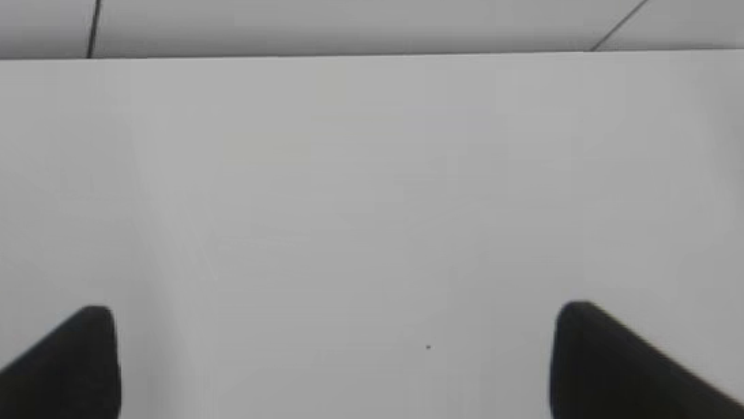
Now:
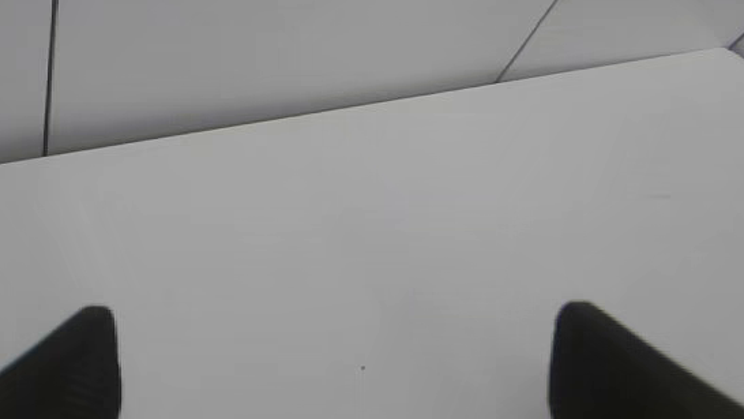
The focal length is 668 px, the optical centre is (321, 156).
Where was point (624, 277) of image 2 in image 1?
[709, 287]
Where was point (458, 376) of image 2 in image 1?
[513, 369]
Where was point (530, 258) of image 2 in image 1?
[607, 251]
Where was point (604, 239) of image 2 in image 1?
[691, 242]
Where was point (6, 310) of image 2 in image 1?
[26, 220]
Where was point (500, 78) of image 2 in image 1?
[598, 46]
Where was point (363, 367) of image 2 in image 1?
[408, 343]
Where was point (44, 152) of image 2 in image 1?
[89, 54]
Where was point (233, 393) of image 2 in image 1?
[263, 350]
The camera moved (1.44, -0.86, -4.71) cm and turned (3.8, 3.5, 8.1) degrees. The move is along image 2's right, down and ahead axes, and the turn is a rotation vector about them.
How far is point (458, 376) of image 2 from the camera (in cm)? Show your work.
Same point in image 1: (513, 369)
Lens distortion: small
With the camera's turn undone = (513, 369) rotated by (-3.8, -3.5, -8.1) degrees = (505, 388)
Parallax in x = 505 - 458 = 47 px
Pixels from centre = 505 - 321 = 184 px
Depth = (focal length · move right - pixels from centre · move ahead) / parallax = (668 · 1.44 - 184 · (-4.71)) / 47 = (961.92 - (-866.64)) / 47 = 1828.56 / 47 = 38.9 cm
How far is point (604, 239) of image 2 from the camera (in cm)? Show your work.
Same point in image 1: (691, 242)
Lens distortion: small
With the camera's turn undone = (691, 242) rotated by (-3.8, -3.5, -8.1) degrees = (653, 235)
Parallax in x = 653 - 604 = 49 px
Pixels from centre = 653 - 321 = 332 px
Depth = (focal length · move right - pixels from centre · move ahead) / parallax = (668 · 1.44 - 332 · (-4.71)) / 49 = (961.92 - (-1563.72)) / 49 = 2525.64 / 49 = 51.5 cm
